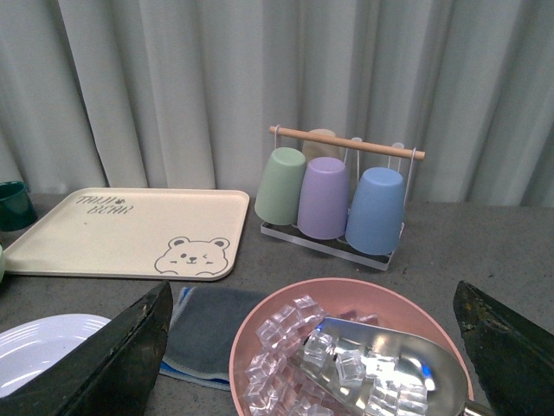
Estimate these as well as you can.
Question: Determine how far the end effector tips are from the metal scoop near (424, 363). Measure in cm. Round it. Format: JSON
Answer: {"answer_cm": 25}

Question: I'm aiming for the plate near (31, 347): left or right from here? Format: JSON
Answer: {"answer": "left"}

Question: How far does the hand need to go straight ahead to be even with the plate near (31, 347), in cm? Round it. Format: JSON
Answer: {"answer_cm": 18}

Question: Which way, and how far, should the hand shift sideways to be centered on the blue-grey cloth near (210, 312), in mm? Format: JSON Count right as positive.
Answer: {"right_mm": -95}

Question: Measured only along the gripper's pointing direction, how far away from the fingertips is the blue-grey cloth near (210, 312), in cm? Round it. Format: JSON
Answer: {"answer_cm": 25}

